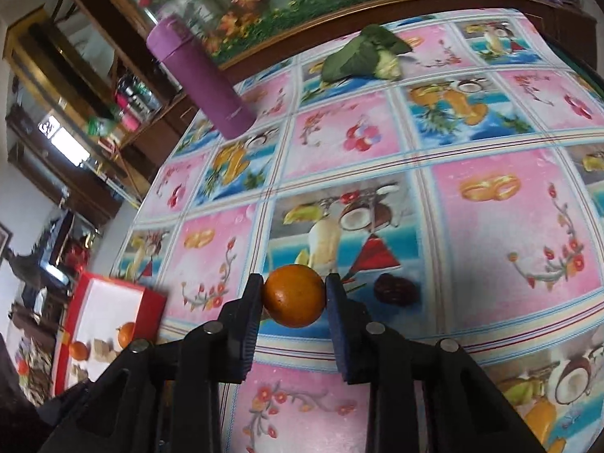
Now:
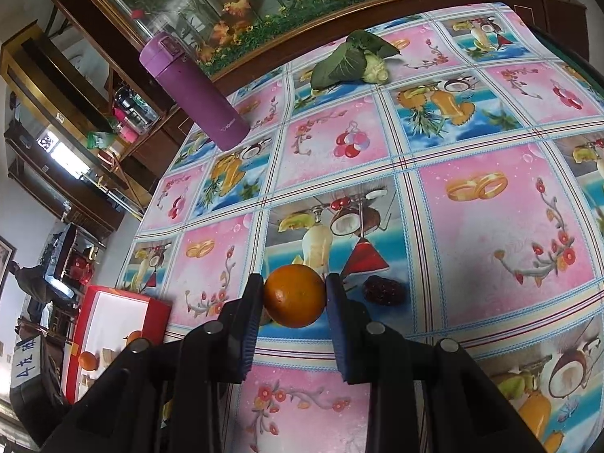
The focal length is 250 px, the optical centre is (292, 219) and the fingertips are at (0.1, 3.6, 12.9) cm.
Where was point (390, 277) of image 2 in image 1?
[402, 276]
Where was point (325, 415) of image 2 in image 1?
[328, 418]
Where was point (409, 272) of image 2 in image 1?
[421, 271]
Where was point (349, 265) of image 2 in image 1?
[359, 261]
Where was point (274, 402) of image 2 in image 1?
[274, 403]
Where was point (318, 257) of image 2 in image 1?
[326, 252]
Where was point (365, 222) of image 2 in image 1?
[376, 218]
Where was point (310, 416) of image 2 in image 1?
[312, 419]
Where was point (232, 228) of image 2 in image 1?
[234, 219]
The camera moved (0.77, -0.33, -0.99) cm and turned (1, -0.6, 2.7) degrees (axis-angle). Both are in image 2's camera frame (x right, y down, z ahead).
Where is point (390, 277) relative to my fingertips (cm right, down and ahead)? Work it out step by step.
Match in image 1: (402, 276)
Lens distortion: too large to triangulate
Estimated depth: about 15.5 cm
Right of the camera: about 6.6 cm
Down from the camera: about 3.9 cm
From the fingertips = (right, down, depth) - fingertips = (6.6, 3.9, 15.5) - (0.1, 3.6, 12.9) = (6.5, 0.3, 2.6) cm
Between the fingers? no
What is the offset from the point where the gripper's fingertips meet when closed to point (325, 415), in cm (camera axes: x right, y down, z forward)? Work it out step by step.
Match in image 1: (328, 418)
Lens distortion: too large to triangulate
Estimated depth: about 12.1 cm
Right of the camera: about 2.1 cm
Down from the camera: about 12.5 cm
From the fingertips = (right, down, depth) - fingertips = (2.1, 12.5, 12.1) - (0.1, 3.6, 12.9) = (2.0, 8.9, -0.8) cm
Between the fingers? no
